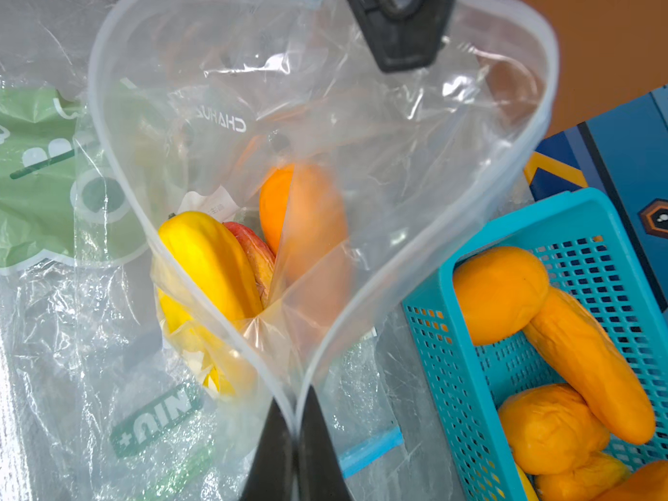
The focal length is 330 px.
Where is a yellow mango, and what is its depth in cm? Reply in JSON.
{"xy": [564, 333], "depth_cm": 34.4}
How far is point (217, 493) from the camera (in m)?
0.261
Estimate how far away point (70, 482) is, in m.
0.233
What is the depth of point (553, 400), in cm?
33.3
